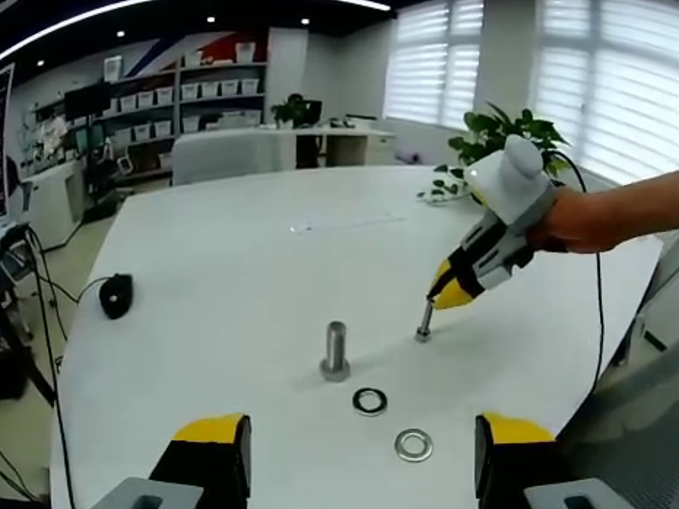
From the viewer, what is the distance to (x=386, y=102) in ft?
12.660

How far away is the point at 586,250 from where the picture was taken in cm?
23.9

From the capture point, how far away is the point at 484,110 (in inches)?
100.26

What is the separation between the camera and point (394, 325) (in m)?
0.404

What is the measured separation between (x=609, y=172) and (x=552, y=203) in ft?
7.658

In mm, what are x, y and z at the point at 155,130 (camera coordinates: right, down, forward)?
(-2604, -1809, 3588)

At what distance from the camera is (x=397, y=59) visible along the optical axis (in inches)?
137.68

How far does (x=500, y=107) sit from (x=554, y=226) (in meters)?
2.830

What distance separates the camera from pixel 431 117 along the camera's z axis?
3.205m

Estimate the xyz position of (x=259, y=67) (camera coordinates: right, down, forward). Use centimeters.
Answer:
(-122.5, -283.0, 395.1)

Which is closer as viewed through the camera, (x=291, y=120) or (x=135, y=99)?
(x=291, y=120)

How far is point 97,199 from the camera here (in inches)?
106.02

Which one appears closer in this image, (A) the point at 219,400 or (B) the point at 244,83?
(A) the point at 219,400

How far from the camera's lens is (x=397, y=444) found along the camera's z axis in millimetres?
247

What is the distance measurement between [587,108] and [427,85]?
1936 mm

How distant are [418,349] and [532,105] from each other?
8.917 ft

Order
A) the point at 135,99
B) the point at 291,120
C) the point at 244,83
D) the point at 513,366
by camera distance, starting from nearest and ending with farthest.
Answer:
the point at 513,366 → the point at 291,120 → the point at 135,99 → the point at 244,83
